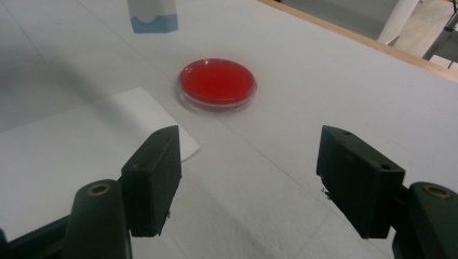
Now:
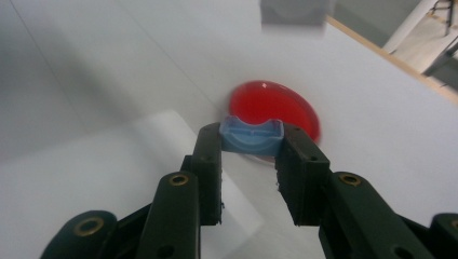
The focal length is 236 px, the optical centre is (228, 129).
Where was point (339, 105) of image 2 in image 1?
[285, 73]
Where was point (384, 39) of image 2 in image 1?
[379, 27]
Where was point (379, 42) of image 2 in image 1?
[375, 31]
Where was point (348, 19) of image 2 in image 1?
[340, 15]
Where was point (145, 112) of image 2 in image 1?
[118, 92]
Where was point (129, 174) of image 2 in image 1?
[103, 128]
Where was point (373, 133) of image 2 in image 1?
[313, 89]
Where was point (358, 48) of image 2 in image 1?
[313, 29]
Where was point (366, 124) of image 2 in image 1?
[308, 84]
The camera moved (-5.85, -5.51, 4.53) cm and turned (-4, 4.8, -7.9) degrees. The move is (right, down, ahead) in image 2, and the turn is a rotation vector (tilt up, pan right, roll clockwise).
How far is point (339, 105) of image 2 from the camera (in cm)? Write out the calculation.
In image 1: (285, 73)
Lens distortion: small
Corrected for the turn = (285, 73) rotated by (4, -4.8, 7.9) degrees = (274, 64)
Parallax in x = 274 − 339 = -65 px
Pixels from centre = 274 − 228 = 46 px
Depth = (focal length × move right − pixels from centre × move ahead) ÷ parallax = (236 × (-5.85) − 46 × 4.53) ÷ (-65) = (-1380.6 − 208.38) ÷ (-65) = -1588.98 ÷ (-65) = 24.4 cm
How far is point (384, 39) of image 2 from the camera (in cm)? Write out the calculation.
In image 1: (379, 27)
Lens distortion: small
Corrected for the turn = (379, 27) rotated by (4, -4.8, 7.9) degrees = (370, 33)
Parallax in x = 370 − 384 = -14 px
Pixels from centre = 370 − 228 = 142 px
Depth = (focal length × move right − pixels from centre × move ahead) ÷ parallax = (236 × (-5.85) − 142 × 4.53) ÷ (-14) = (-1380.6 − 643.26) ÷ (-14) = -2023.86 ÷ (-14) = 144.6 cm
